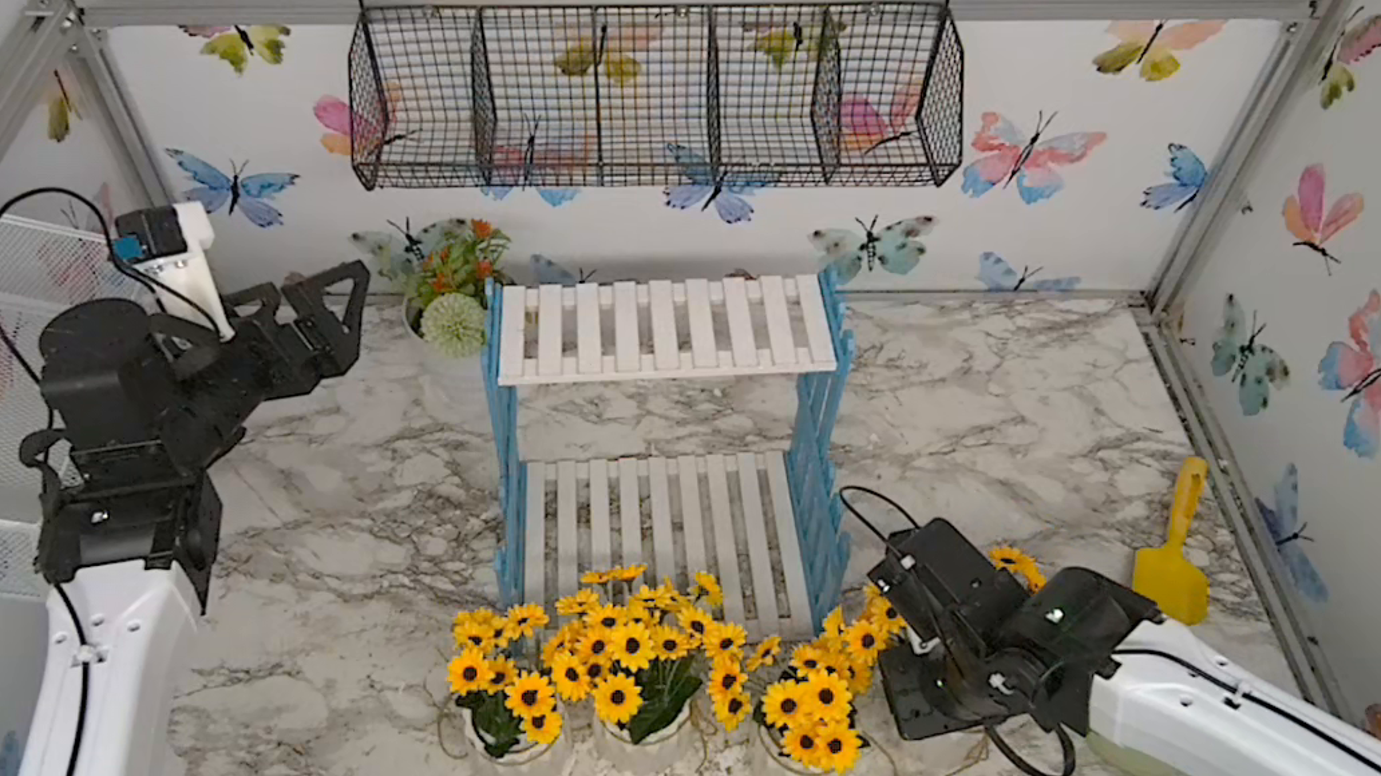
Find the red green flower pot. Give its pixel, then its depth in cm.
(444, 312), 99.3 cm
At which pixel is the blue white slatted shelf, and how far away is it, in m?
(691, 431), 1.114 m
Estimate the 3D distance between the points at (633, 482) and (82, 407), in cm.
59.5
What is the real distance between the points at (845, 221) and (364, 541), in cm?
65.8
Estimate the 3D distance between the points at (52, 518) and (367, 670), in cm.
42.0
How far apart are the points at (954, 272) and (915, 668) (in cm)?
66.0
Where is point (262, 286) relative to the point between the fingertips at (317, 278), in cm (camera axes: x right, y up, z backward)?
-4.5, -0.4, -1.3
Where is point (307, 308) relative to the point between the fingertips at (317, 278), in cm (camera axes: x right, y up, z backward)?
2.2, -2.9, 9.1
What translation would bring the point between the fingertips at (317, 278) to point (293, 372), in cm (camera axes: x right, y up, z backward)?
1.0, -7.0, 8.3
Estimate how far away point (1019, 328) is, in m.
1.21
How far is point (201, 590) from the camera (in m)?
0.56
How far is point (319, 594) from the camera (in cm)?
98.4
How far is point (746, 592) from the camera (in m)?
0.97
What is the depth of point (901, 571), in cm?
64.8
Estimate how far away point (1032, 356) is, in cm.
118.5
